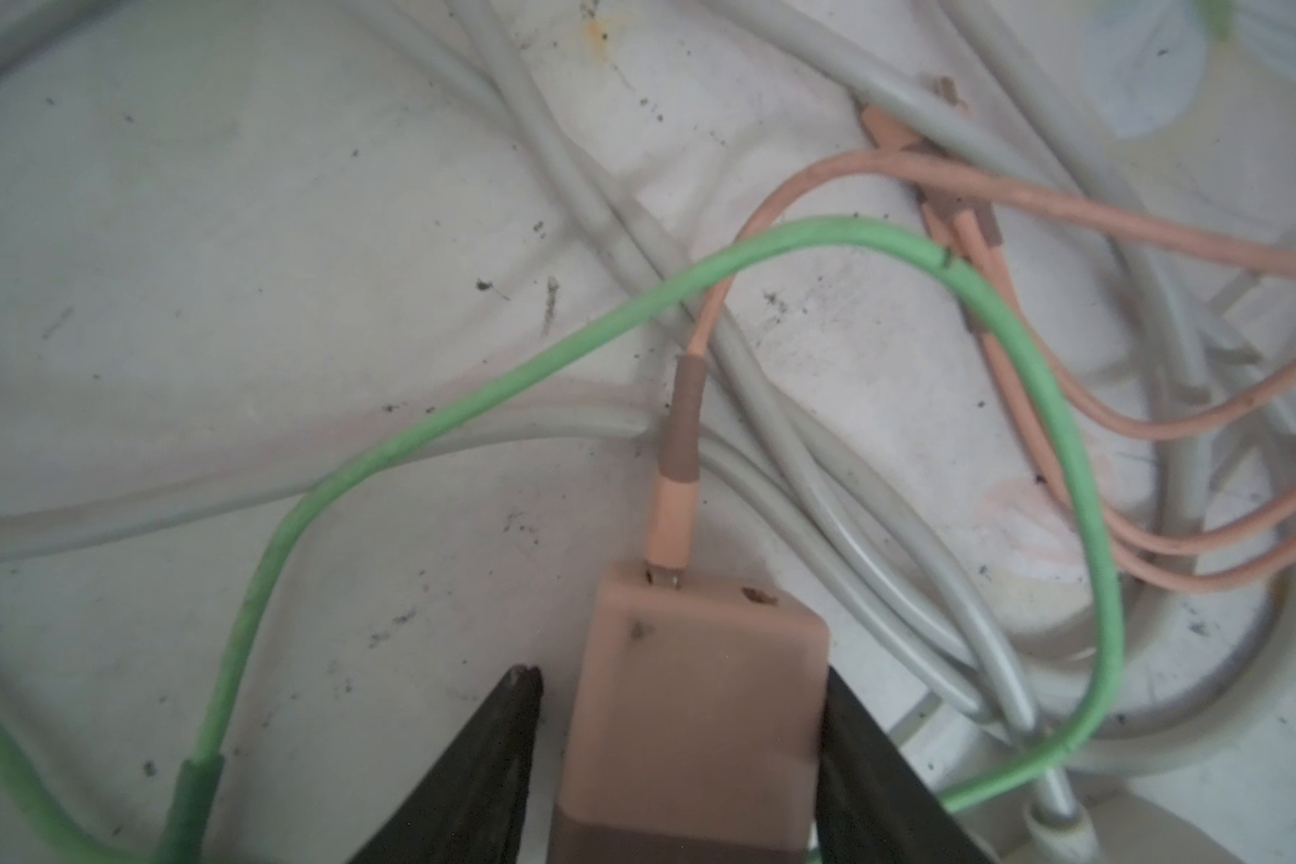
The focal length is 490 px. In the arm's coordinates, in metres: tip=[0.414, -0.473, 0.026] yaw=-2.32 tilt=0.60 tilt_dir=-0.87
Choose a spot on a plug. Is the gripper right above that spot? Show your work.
Plug: pixel (693, 715)
Where the gripper would land: (667, 701)
Error right in the picture ~ 0.002 m
Error up in the picture ~ 0.006 m, ignoring height (the point only appears below the landing spot because of the viewpoint)
Picture right, in the arm's axes = (cos(yaw), sin(yaw)) = (cos(-2.32), sin(-2.32)) = (-0.681, -0.732)
Picture up, in the arm's axes = (-sin(yaw), cos(yaw)) = (0.732, -0.681)
Move = error right * picture right + error up * picture up = 0.002 * (-0.681, -0.732) + 0.006 * (0.732, -0.681) = (0.003, -0.006) m
Goal = tip + move = (0.414, -0.473) + (0.003, -0.006) = (0.417, -0.479) m
Distance to move = sqrt(0.003**2 + (-0.006)**2) = 0.007 m
Lined up (within 0.02 m)? 0.007 < 0.02, so yes
